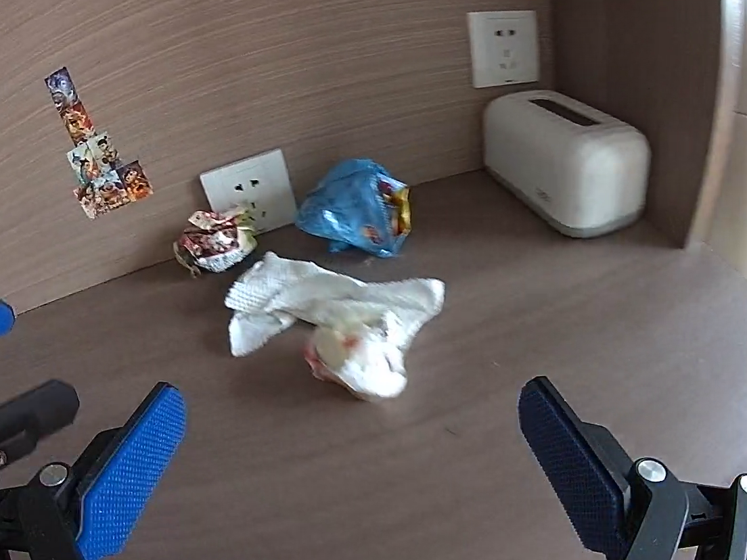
Grasp planning: width of the blue snack bag at pixel column 354, row 217? Tell me briefly.
=> About 0.089m, judging by the image.
Pick the nearer of the brown tabletop at pixel column 489, row 471 and the small crumpled printed wrapper at pixel column 215, row 241. Tell me briefly.
=> Looks like the brown tabletop.
Determine whether the wall socket at pixel column 252, row 190 or the blue snack bag at pixel column 354, row 217 is closer to the camera. Tell me briefly.
=> That would be the blue snack bag.
Along the viewing direction, how far away is the cream tissue box at pixel column 567, row 173? Tell me briefly.
=> Around 0.305m.
